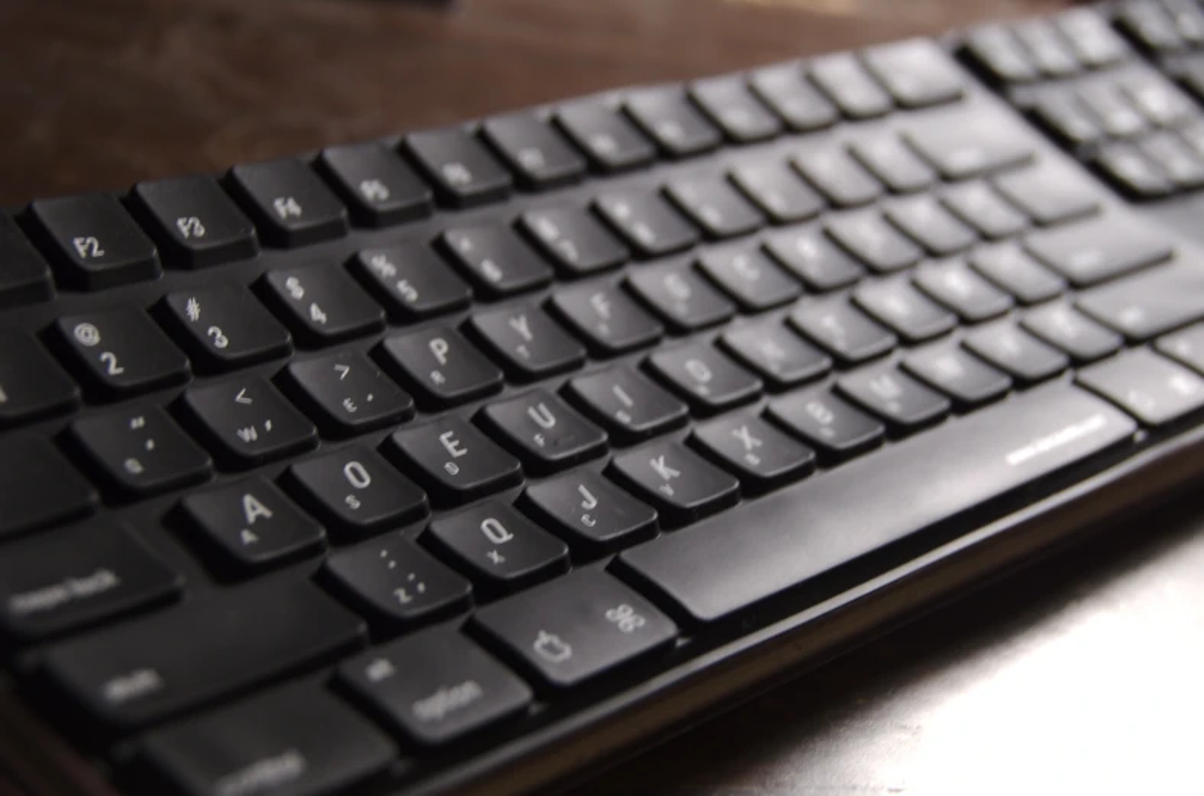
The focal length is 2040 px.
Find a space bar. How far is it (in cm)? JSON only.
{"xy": [872, 502], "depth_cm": 38.5}
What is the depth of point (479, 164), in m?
0.43
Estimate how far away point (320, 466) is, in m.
0.35
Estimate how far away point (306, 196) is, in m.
0.40
